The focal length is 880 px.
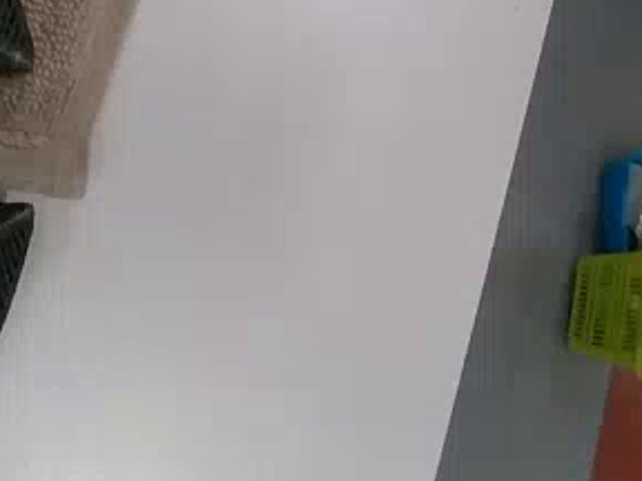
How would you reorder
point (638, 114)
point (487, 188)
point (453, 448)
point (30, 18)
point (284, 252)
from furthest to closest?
point (638, 114)
point (453, 448)
point (487, 188)
point (284, 252)
point (30, 18)

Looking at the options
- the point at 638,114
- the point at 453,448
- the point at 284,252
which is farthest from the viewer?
the point at 638,114

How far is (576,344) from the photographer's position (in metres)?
1.824

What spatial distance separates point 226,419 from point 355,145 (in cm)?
9.2

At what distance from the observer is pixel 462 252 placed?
31.6 cm

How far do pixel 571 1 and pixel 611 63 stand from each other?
0.203 meters

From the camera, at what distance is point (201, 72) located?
237mm

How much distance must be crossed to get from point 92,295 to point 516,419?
162.0 cm

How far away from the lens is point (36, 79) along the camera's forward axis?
20.7cm

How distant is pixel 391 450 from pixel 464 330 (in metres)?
0.052

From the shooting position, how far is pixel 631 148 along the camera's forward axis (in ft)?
6.589

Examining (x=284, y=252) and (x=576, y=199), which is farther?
(x=576, y=199)

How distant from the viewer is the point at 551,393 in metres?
1.829

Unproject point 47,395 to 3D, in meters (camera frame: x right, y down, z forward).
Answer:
(-0.065, 0.036, 0.214)

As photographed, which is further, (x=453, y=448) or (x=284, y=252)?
(x=453, y=448)

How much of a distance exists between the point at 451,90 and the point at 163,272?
129 millimetres

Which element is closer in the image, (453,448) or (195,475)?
(195,475)

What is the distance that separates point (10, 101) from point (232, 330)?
0.089 meters

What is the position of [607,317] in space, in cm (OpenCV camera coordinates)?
(57.1, 15.1, 177.6)

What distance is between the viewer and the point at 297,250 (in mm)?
264

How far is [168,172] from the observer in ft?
0.761

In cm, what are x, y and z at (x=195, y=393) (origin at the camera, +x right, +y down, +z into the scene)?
(-3.4, 4.1, 24.3)

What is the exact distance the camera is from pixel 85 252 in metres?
0.218
